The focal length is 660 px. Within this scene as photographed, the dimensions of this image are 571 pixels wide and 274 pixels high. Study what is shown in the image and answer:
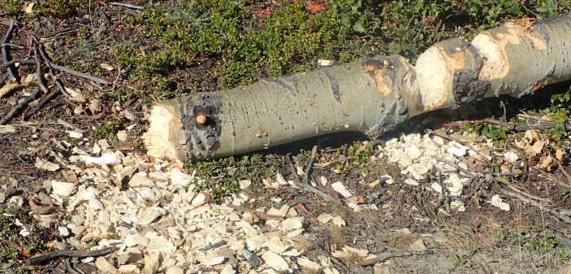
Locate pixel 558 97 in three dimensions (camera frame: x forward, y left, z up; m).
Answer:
(4.91, -2.04, 0.30)

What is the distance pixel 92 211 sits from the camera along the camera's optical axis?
3899mm

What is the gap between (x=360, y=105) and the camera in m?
4.39

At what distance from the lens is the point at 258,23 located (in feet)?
17.3

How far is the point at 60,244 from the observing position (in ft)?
12.1

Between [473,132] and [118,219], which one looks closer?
[118,219]

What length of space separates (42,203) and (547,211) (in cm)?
319

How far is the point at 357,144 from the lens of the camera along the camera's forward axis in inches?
184

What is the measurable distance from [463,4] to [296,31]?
1.37 m

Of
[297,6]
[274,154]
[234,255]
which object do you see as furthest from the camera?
[297,6]

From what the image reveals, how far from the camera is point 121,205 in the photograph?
398 cm

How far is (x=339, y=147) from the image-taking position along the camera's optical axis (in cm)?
465

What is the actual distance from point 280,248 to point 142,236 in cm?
81

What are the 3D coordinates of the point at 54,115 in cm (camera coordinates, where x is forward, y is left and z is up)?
(446, 157, 14)

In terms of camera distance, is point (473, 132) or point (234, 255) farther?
point (473, 132)

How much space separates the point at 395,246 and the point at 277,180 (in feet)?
2.92

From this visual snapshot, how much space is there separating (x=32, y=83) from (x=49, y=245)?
147cm

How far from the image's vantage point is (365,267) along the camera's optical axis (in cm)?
383

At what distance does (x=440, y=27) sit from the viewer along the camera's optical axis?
534 centimetres

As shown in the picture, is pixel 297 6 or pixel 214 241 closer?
pixel 214 241

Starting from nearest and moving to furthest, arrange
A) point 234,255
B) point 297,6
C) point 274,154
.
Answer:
point 234,255 < point 274,154 < point 297,6

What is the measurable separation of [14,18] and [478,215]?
3.75m

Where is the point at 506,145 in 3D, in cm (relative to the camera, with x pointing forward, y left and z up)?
(481, -162, -7)
